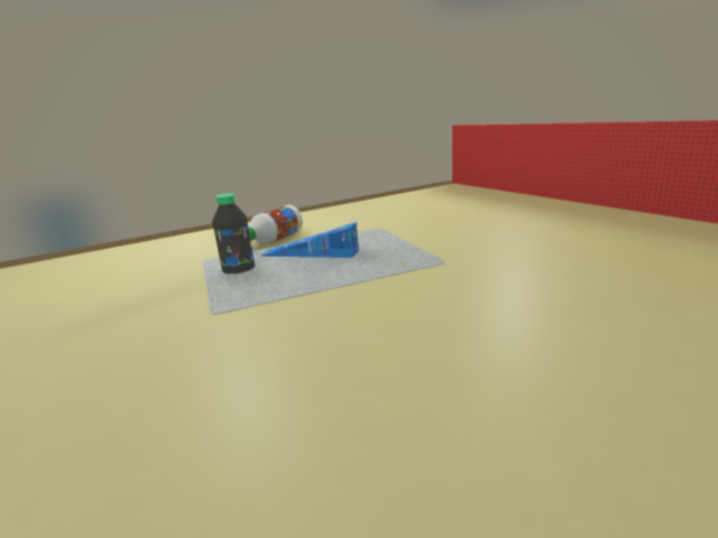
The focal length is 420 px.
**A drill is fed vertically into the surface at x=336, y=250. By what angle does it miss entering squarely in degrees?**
approximately 90 degrees

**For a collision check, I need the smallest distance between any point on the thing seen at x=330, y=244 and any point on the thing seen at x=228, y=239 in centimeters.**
approximately 3.7 centimeters

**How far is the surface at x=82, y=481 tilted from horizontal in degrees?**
approximately 0 degrees

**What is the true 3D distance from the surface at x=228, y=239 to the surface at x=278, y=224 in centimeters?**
approximately 19.0 centimeters

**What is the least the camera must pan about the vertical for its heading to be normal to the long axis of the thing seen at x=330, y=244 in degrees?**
approximately 15 degrees

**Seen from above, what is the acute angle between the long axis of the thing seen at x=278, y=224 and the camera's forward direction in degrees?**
approximately 35 degrees

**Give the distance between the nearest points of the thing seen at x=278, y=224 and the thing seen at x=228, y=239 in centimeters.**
approximately 7.5 centimeters

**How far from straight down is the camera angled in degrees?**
approximately 70 degrees

